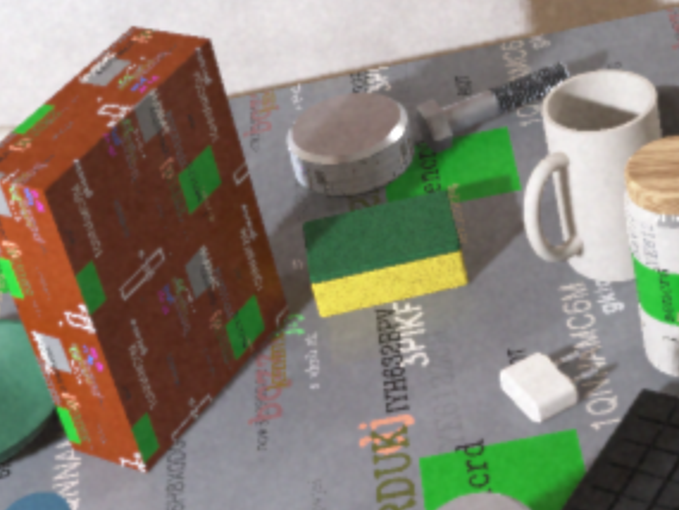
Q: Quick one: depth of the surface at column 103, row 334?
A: 1047 millimetres
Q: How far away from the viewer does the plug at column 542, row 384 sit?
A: 1071 millimetres
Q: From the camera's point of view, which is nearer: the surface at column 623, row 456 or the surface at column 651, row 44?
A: the surface at column 623, row 456
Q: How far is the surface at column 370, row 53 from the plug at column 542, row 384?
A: 535 millimetres
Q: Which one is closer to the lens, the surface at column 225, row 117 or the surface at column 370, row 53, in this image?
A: the surface at column 225, row 117
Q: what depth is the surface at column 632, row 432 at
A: 1024 millimetres
